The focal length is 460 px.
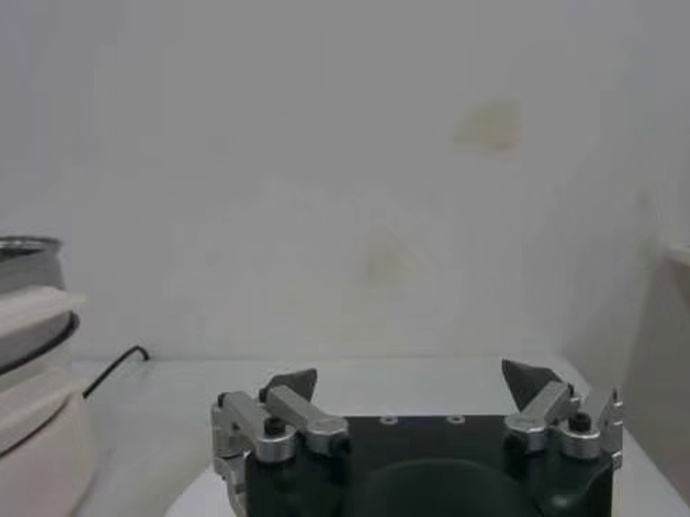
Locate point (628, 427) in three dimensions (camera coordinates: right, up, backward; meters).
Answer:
(0.428, -0.256, -0.651)

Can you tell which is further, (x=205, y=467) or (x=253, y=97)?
(x=253, y=97)

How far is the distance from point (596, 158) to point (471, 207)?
17.4cm

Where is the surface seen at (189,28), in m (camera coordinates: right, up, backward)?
(-0.195, 0.290, -0.608)

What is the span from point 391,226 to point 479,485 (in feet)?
1.70

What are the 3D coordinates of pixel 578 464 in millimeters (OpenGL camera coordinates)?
(71, -62, -132)

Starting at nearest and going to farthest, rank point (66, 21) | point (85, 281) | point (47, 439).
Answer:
1. point (47, 439)
2. point (66, 21)
3. point (85, 281)

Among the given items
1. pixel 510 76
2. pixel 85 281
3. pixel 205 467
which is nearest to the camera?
pixel 205 467

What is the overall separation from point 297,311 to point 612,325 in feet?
1.47

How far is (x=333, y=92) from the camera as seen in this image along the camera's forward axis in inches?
23.64

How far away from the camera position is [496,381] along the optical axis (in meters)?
0.57

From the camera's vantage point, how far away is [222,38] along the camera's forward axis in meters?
0.60

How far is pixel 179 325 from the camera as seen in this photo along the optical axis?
0.70 m

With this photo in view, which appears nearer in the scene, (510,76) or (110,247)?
(510,76)

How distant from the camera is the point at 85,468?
41.8 cm

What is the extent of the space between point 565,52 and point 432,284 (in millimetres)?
341

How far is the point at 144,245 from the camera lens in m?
0.68

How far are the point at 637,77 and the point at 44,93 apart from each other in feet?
2.53

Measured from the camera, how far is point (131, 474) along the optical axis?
1.502 feet

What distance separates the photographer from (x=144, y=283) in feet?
2.27

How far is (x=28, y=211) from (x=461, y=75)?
635 mm

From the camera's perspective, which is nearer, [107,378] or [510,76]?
[510,76]

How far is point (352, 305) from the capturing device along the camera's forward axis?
0.66 m
